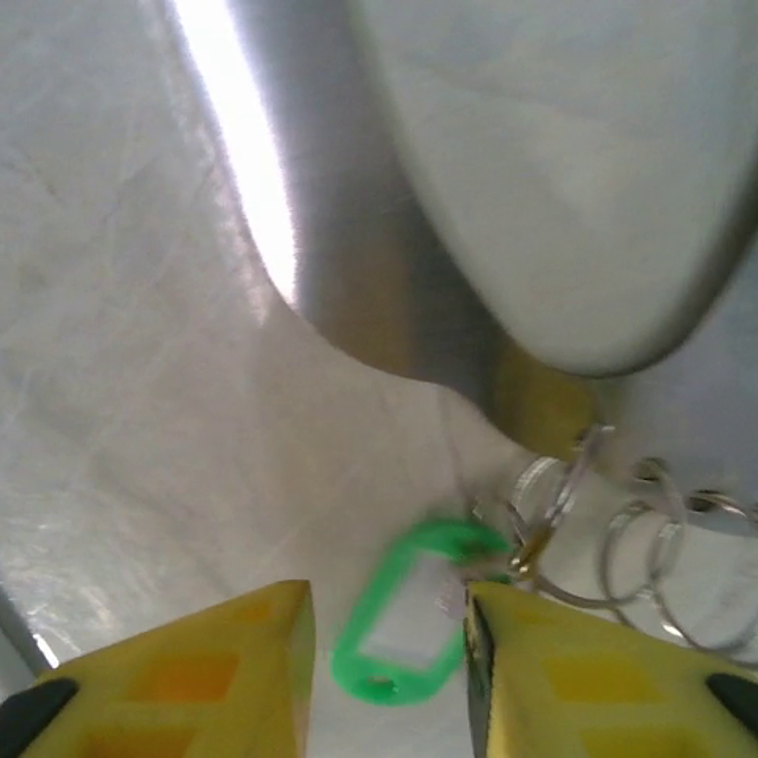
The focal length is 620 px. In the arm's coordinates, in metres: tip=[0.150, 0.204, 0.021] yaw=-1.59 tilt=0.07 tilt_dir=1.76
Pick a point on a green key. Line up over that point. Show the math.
Green key: pixel (395, 632)
Spot straight below the gripper: (394, 559)
Error right in the image ≈ -0.001 m
Error up in the image ≈ -0.019 m
Image right, in the arm's axes = (cos(yaw), sin(yaw)) = (cos(-1.59), sin(-1.59)) = (-0.019, -1.000)
Image up, in the arm's axes = (-sin(yaw), cos(yaw)) = (1.000, -0.019)
Move = error right × image right + error up × image up = -0.001 × (-0.019, -1.000) + (-0.019) × (1.000, -0.019) = (-0.019, 0.001) m
New position = tip + move = (0.150, 0.204) + (-0.019, 0.001) = (0.131, 0.205) m
Length of the move = √((-0.019)² + 0.001²) = 0.019 m
Lined up already (within 0.02 m)? 0.019 < 0.02, so yes
